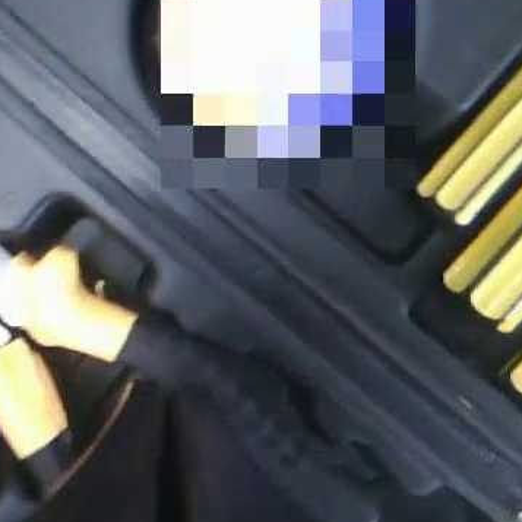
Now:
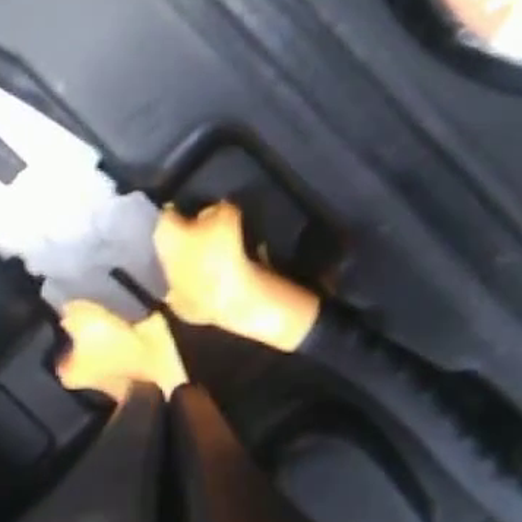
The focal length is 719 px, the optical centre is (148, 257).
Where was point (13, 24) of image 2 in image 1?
out of view
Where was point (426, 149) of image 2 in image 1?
[194, 203]
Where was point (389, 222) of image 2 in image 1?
[178, 255]
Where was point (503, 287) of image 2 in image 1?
[262, 292]
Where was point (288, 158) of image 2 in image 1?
[104, 217]
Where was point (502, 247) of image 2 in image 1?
[256, 265]
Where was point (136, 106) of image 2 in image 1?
out of view
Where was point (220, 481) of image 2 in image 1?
on the gripper
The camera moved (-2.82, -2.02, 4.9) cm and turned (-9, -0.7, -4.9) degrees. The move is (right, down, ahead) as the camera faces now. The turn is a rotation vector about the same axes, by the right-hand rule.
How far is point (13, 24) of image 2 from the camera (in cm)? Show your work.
Match in image 1: out of view, so can't triangulate
Estimated depth ~ 11.1 cm
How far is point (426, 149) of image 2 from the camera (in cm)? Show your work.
Match in image 1: (194, 203)
Lens distortion: small
Corrected for the turn = (194, 203) rotated by (9, 0.7, 4.9) degrees = (214, 92)
Shift in x = 214 - 426 = -212 px
Pixels from centre = 214 - 148 = 66 px
Depth = (focal length * move right - pixels from centre * move ahead) / shift = (719 * (-2.82) - 66 * 4.9) / (-212) = (-2027.58 - 323.4) / (-212) = -2350.98 / (-212) = 11.1 cm
